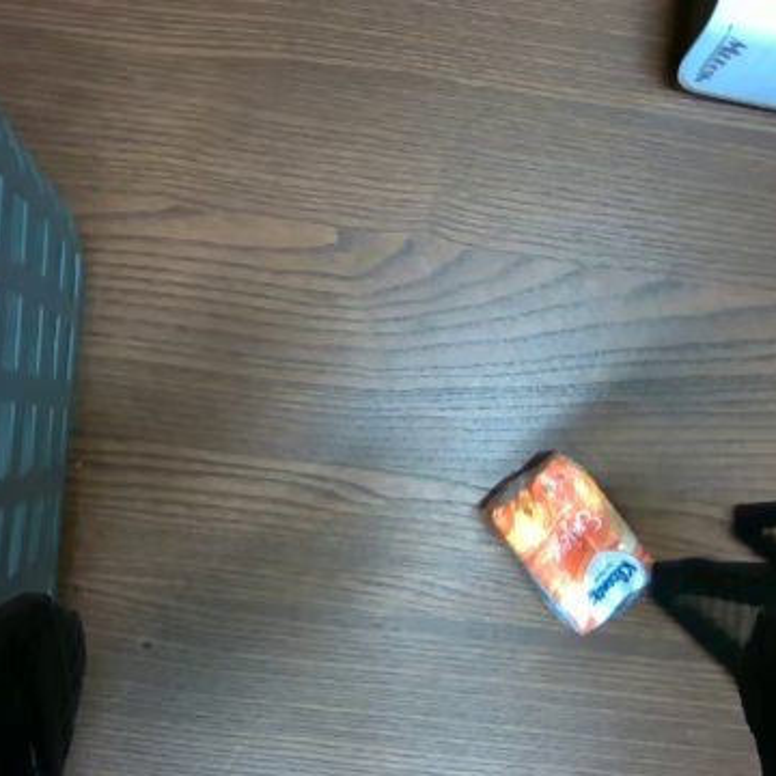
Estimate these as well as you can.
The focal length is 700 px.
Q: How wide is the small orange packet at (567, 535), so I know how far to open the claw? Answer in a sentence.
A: Edge to edge, the small orange packet at (567, 535) spans 5.0 centimeters.
